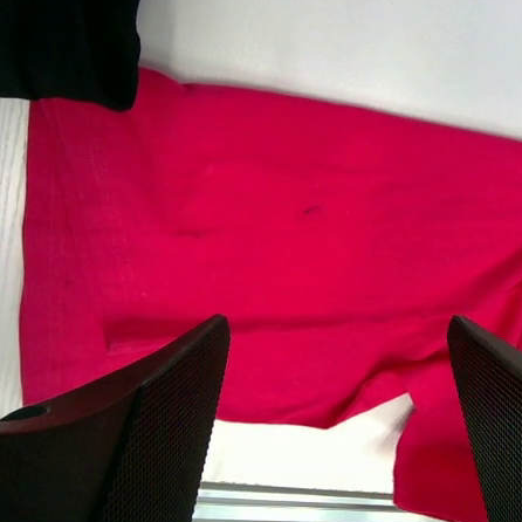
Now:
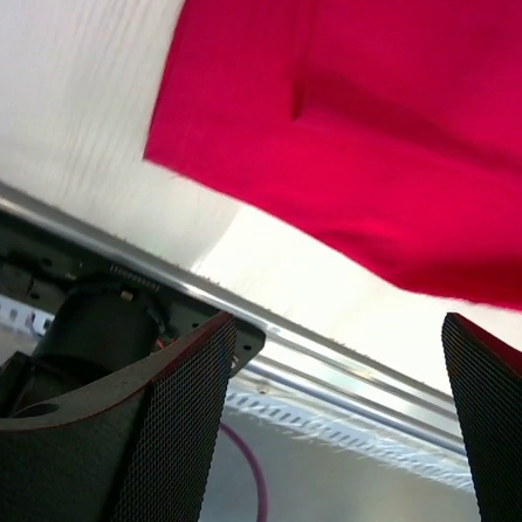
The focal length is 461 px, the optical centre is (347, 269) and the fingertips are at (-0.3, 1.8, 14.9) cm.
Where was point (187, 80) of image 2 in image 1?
[35, 348]
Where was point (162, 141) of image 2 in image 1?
[31, 389]
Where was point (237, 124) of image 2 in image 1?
[76, 364]
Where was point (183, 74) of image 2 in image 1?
[32, 347]
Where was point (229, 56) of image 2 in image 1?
[57, 328]
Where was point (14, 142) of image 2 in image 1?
out of view
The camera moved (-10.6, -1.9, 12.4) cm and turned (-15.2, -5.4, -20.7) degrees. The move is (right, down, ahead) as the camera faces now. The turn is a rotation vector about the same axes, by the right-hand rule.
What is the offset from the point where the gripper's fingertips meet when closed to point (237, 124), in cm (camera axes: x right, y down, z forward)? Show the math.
In image 1: (76, 364)
Lens distortion: small
Corrected for the turn = (76, 364) rotated by (15.2, 5.4, 20.7) degrees = (135, 151)
Shift in x = 135 - 237 = -102 px
Pixels from centre = 135 - 347 = -212 px
Depth = (focal length * move right - pixels from centre * move ahead) / shift = (461 * (-10.6) - (-212) * 12.4) / (-102) = (-4886.6 - (-2628.8)) / (-102) = -2257.8 / (-102) = 22.1 cm
Right of the camera = (x - centre x) * depth / focal length = (237 - 347) * 22.1 / 461 = -5.3 cm
Down from the camera = (y - centre y) * depth / focal length = (124 - 269) * 22.1 / 461 = -7.0 cm
Offset = (right, down, depth) - fingertips = (-5.3, -7.0, 22.1) - (-0.3, 1.8, 14.9) = (-5.0, -8.8, 7.2) cm
Is that point where the fingertips would close? no
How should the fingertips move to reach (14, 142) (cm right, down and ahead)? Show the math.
In image 1: out of view, so can't triangulate
Estimated depth ~ 23.7 cm
Right of the camera ~ -17.4 cm
Down from the camera ~ -6.6 cm
Offset = (right, down, depth) - fingertips = (-17.4, -6.6, 23.7) - (-0.3, 1.8, 14.9) = (-17.1, -8.4, 8.8) cm
Is that point where the fingertips would close? no
